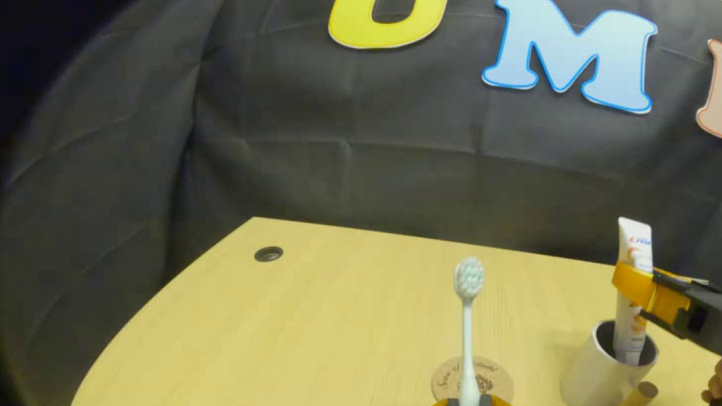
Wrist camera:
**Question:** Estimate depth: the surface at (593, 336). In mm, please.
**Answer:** Around 221 mm

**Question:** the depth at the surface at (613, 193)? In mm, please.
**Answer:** Around 625 mm

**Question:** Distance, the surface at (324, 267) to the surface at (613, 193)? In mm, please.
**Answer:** Around 718 mm

